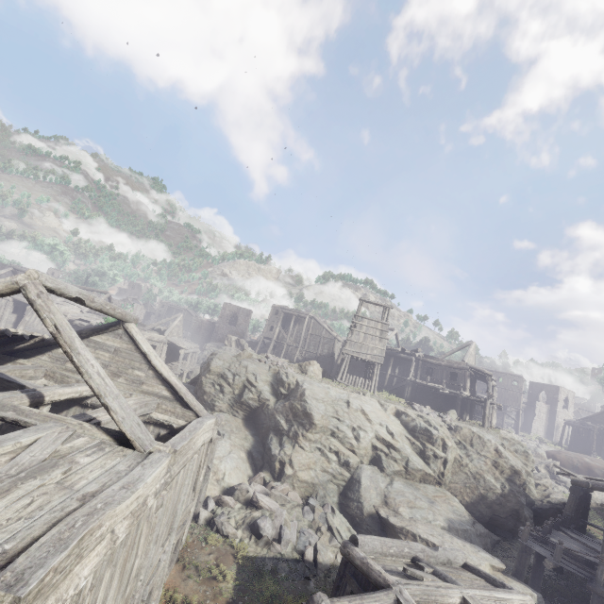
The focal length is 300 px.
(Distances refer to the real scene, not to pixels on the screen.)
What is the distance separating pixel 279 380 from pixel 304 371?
18.4 feet

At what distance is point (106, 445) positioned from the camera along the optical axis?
6797 millimetres

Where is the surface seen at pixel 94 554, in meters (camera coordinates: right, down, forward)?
(-2.92, 3.55, 4.25)

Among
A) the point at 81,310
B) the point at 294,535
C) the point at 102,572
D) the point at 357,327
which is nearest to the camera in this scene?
the point at 102,572

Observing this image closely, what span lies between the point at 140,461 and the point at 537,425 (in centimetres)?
7972

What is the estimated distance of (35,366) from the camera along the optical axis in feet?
36.0

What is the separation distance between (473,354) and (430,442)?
63.1ft

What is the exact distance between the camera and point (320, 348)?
4838cm

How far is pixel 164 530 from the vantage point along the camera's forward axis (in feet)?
26.8

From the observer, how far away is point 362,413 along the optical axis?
19875mm

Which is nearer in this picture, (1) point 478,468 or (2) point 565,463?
(1) point 478,468

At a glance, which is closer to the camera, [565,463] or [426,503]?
[426,503]

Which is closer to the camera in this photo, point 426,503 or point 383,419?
point 426,503

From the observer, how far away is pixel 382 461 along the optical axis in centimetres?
1819

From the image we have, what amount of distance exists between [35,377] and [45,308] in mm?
5387

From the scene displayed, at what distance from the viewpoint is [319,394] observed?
19.7m

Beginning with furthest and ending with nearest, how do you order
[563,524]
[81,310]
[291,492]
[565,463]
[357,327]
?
[565,463]
[81,310]
[357,327]
[563,524]
[291,492]

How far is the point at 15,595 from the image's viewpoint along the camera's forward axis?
288 cm

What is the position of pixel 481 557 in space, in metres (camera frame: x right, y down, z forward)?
(7.50, 10.65, 12.60)

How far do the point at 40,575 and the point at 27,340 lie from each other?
1132 cm

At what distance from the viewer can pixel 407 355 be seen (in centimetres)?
3456

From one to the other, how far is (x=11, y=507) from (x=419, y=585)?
8.98 m

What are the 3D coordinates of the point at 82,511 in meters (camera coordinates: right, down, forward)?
(-3.17, 3.02, 4.36)
